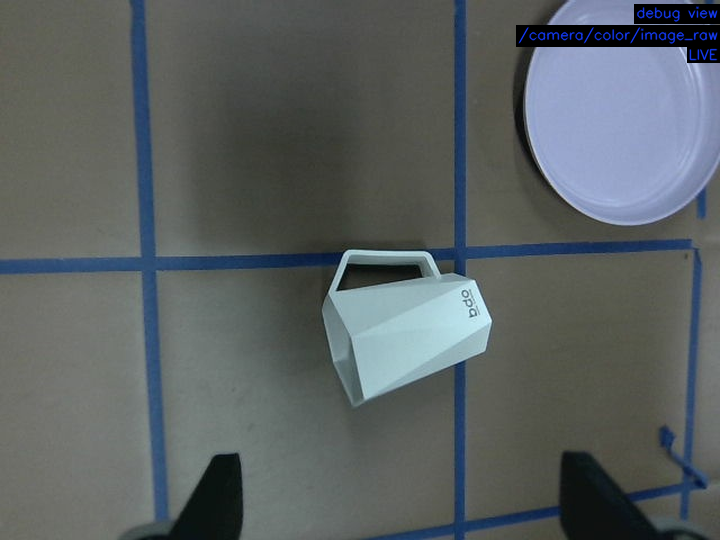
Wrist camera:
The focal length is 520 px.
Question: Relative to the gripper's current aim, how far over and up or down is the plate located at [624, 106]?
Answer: Right 21.3 centimeters / up 16.9 centimeters

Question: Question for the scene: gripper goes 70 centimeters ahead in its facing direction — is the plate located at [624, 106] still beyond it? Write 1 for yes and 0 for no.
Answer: 0

